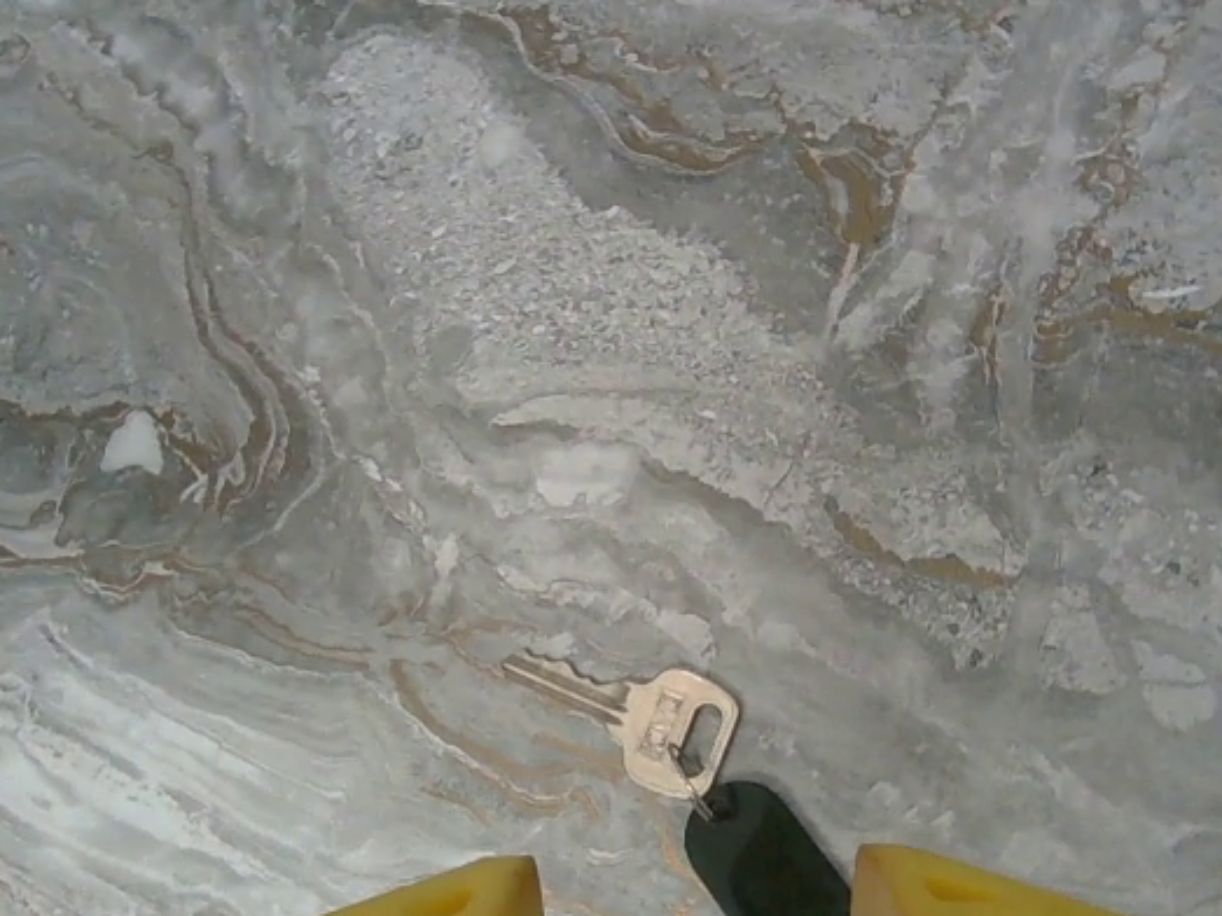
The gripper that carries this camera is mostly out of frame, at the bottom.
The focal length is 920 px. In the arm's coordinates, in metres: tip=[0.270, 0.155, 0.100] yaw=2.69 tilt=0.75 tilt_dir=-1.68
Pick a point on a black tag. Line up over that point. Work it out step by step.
Black tag: at (774, 900)
Where the gripper would land: (831, 844)
Gap right in the picture ≈ -0.012 m
Gap up in the picture ≈ -0.010 m
Picture right, in the arm's axes = (cos(yaw), sin(yaw)) = (cos(2.69), sin(2.69)) = (-0.900, 0.436)
Picture up, in the arm's axes = (-sin(yaw), cos(yaw)) = (-0.436, -0.900)
Move = gap right · picture right + gap up · picture up = -0.012 · (-0.900, 0.436) + (-0.010) · (-0.436, -0.900) = (0.015, 0.004) m
Target = tip + move = (0.270, 0.155) + (0.015, 0.004) = (0.285, 0.159) m
Distance to move = √(0.015² + 0.004²) = 0.016 m
Lined up before the move (within 0.02 m)? 0.016 < 0.02, so yes
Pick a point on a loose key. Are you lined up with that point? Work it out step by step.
Loose key: at (664, 730)
Where the gripper would land: (831, 844)
Gap right in the picture ≈ -0.033 m
Gap up in the picture ≈ 0.022 m
Picture right, in the arm's axes = (cos(yaw), sin(yaw)) = (cos(2.69), sin(2.69)) = (-0.900, 0.436)
Picture up, in the arm's axes = (-sin(yaw), cos(yaw)) = (-0.436, -0.900)
Move = gap right · picture right + gap up · picture up = -0.033 · (-0.900, 0.436) + 0.022 · (-0.436, -0.900) = (0.020, -0.034) m
Target = tip + move = (0.270, 0.155) + (0.020, -0.034) = (0.290, 0.121) m
Distance to move = √(0.020² + (-0.034)²) = 0.039 m
Lined up (within 0.02 m)? 0.039 ≥ 0.02, so no
